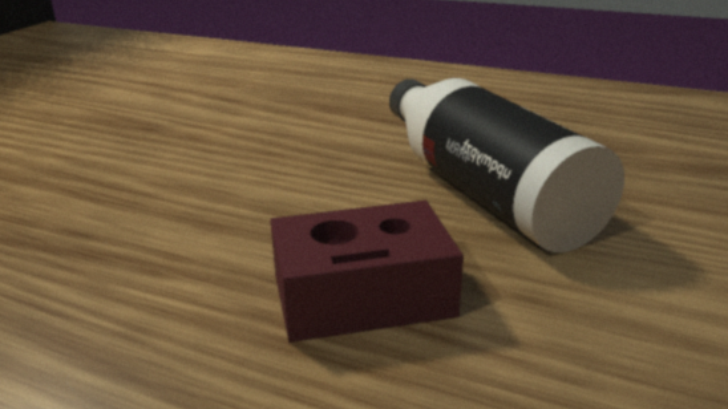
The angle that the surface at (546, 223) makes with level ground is 90°.
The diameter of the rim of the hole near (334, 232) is 0.023m.
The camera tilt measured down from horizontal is 28°.
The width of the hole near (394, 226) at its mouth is 0.016m.
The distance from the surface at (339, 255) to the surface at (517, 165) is 0.114m.
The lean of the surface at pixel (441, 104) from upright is 50°.
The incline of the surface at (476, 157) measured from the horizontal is 71°.
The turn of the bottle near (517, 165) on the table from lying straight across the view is 64°.
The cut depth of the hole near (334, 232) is 0.011m.
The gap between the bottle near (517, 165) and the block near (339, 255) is 0.043m.
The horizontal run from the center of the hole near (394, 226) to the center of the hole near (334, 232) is 0.029m.
